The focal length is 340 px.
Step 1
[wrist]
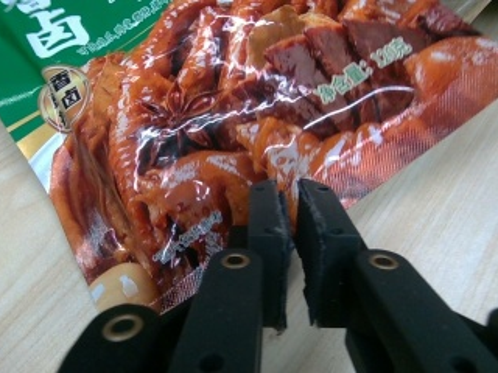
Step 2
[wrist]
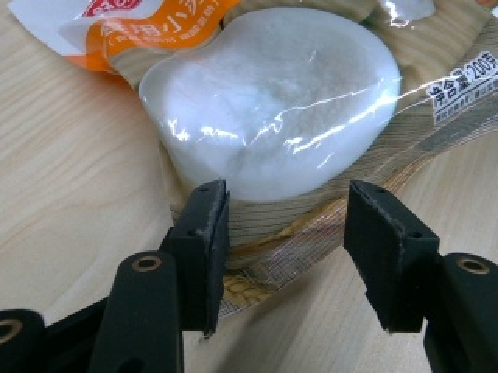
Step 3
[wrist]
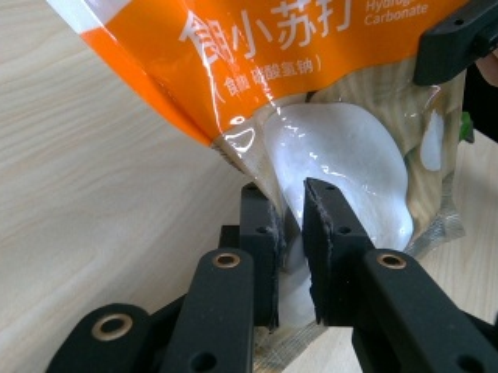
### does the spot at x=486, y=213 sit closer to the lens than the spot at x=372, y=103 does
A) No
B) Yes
A)

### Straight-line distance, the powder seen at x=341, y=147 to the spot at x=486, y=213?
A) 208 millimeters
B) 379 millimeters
A)

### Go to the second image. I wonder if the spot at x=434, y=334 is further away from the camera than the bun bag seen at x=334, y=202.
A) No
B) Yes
A)

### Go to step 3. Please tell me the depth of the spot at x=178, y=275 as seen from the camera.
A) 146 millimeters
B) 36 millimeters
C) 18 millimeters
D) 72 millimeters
A)

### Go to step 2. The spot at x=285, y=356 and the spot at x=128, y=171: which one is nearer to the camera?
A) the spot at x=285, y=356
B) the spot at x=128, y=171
A)

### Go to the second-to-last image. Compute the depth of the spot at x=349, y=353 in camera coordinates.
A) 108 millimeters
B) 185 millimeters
A)

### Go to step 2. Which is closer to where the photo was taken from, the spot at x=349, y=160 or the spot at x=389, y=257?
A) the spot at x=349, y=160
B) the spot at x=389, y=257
B)

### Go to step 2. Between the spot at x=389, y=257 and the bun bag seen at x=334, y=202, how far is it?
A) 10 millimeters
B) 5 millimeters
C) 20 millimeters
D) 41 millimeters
D)

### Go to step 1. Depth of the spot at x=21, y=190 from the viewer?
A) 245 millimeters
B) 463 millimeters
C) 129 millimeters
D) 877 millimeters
C)

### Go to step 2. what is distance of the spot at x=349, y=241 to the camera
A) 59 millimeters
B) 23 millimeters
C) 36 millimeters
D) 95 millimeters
D)

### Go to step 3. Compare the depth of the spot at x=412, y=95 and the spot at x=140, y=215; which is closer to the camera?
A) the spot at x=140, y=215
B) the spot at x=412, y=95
B)

